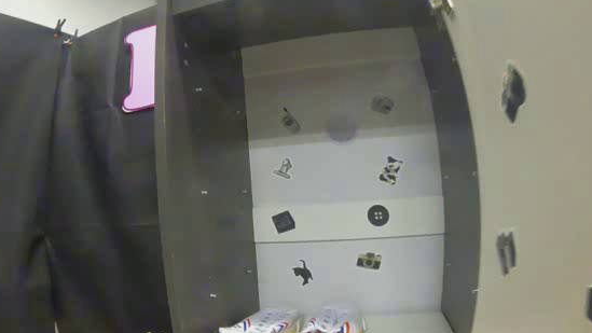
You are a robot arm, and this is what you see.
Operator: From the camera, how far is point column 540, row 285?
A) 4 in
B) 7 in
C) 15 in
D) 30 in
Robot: B
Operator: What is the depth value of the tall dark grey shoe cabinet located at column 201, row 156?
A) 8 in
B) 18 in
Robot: B
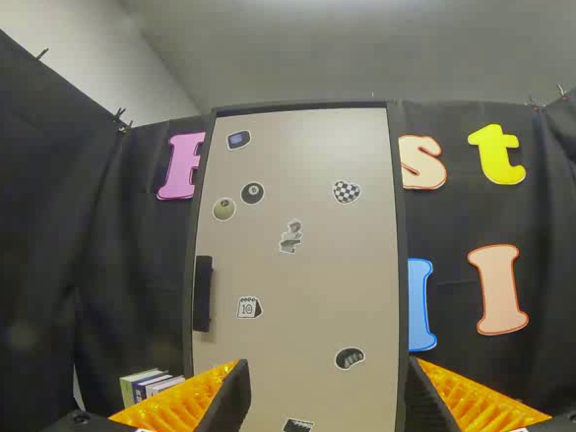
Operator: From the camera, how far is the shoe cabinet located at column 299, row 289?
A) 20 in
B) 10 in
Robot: A
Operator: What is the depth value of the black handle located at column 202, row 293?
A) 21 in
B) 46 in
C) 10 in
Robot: A
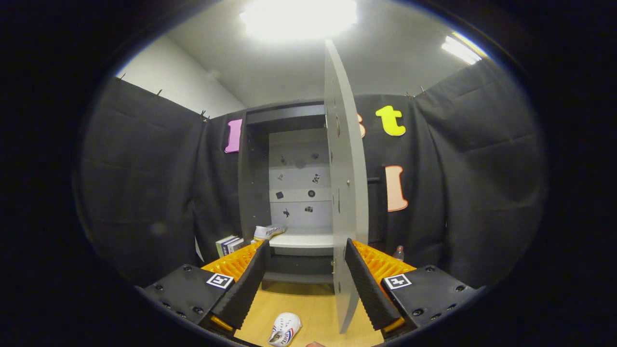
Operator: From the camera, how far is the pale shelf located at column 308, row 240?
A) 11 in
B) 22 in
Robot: B
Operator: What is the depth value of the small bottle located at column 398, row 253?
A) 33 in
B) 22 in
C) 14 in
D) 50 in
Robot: B
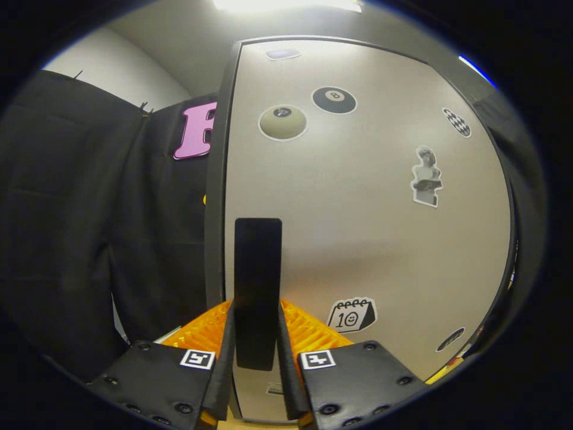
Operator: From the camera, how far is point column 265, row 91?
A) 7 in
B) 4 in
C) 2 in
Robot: A
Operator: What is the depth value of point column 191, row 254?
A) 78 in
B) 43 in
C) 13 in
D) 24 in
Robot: D
